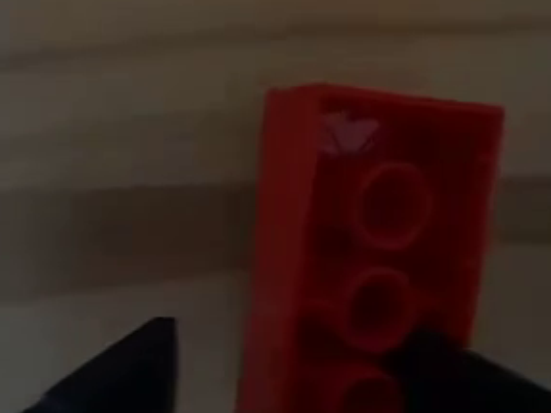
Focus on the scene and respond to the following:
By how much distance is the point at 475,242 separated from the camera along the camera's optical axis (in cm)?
9.7

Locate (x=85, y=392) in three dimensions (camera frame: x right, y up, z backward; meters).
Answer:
(-0.023, -0.023, -0.073)

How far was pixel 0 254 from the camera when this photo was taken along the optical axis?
0.120 meters

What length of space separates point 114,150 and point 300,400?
0.058 meters

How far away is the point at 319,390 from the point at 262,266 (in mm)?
23

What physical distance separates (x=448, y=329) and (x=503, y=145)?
0.125 ft

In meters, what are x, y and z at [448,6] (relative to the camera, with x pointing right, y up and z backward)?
(0.030, 0.035, -0.114)

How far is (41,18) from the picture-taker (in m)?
0.116

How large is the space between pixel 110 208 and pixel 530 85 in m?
0.080

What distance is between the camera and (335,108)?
0.092 meters

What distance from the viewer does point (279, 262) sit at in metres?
0.099

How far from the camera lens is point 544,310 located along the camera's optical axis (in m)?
0.119

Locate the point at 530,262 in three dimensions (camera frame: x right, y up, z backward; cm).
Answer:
(4.7, -1.0, -11.8)

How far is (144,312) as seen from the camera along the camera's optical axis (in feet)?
0.396

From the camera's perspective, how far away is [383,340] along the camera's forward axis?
0.304ft

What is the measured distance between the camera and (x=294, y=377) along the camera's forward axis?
9.2 cm

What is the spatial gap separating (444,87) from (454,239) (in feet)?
0.105

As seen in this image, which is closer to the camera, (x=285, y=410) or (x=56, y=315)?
(x=285, y=410)

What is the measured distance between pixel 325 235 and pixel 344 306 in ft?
0.036

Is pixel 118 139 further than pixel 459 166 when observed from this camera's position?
Yes
